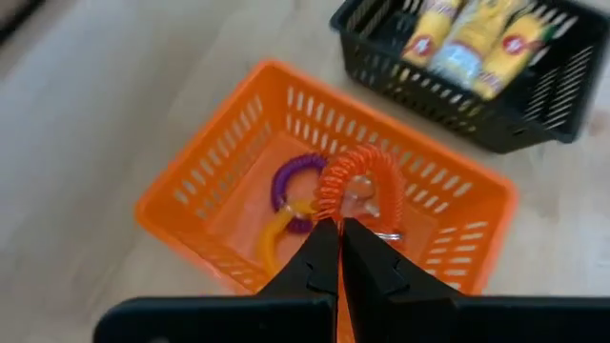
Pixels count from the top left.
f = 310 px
Which one's nearer, point x=94, y=78 or point x=300, y=308?
Answer:
point x=300, y=308
Estimate depth: point x=133, y=38. Give it in centimetres. Round it. Leave out the unit.
Answer:
26
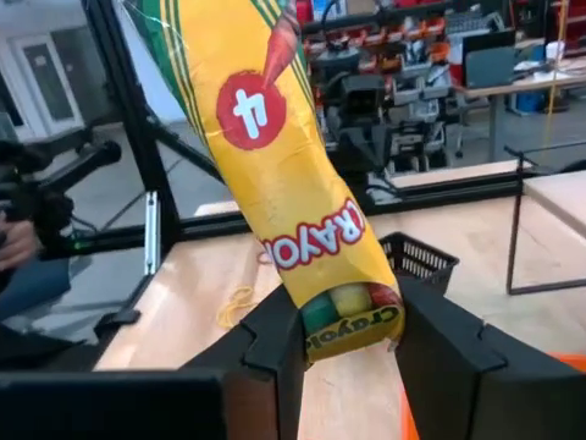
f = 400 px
Which one's nearer, point x=265, y=50 or point x=462, y=194?
Answer:
point x=265, y=50
Estimate depth: point x=125, y=60. Give it in centimetres. Round it. Leave out the unit.
Answer:
67
